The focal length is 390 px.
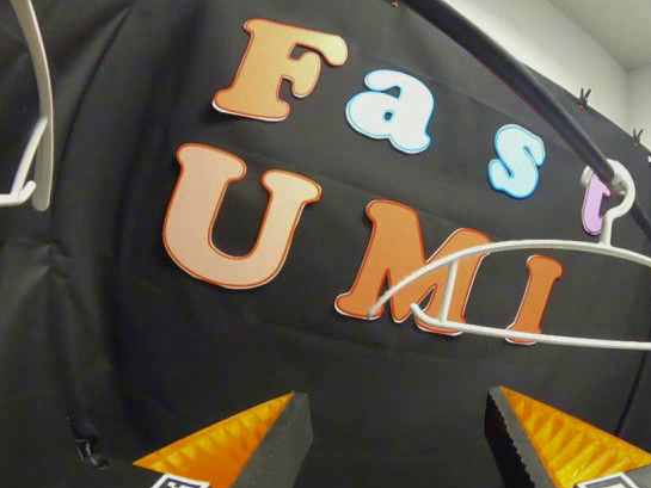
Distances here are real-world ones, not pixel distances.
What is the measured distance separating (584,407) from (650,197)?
3.127 ft

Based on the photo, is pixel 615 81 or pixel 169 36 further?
pixel 615 81

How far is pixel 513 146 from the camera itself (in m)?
0.909

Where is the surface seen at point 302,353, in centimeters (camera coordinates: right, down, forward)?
(-5.9, 28.4, 84.3)

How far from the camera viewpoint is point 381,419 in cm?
86.3

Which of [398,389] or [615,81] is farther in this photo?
[615,81]

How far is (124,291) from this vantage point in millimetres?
790

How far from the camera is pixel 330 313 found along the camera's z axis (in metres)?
0.854

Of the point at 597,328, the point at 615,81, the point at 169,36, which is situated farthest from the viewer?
the point at 615,81

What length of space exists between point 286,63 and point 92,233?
642 mm

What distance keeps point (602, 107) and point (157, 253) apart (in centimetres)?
227.2

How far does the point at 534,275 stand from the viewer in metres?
0.919

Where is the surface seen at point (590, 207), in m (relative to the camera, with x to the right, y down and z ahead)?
(0.815, -0.124, 0.974)

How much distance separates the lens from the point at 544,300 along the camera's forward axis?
3.046 ft

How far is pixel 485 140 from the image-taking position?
0.909 m

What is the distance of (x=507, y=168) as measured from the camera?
0.907 m

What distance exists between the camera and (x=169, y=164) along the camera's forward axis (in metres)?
0.798

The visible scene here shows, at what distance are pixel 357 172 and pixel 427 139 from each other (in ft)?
0.677

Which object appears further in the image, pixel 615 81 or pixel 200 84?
pixel 615 81

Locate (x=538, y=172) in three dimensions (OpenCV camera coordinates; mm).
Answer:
(588, -226, 930)

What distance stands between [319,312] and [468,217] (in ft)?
1.470

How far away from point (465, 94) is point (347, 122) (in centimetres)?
35.1

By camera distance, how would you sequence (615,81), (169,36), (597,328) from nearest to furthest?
(169,36) < (597,328) < (615,81)
